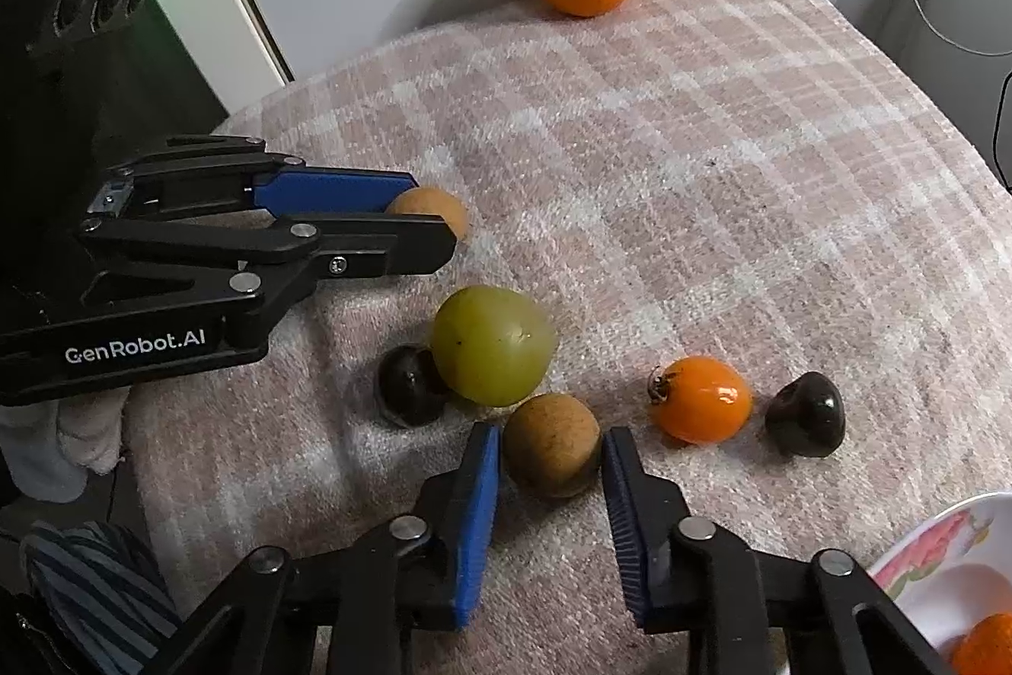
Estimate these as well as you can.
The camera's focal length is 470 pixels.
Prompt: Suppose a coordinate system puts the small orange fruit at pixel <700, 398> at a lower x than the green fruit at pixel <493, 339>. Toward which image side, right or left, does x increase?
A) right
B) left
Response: B

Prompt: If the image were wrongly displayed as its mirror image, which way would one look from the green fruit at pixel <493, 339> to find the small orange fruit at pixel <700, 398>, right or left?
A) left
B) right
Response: A

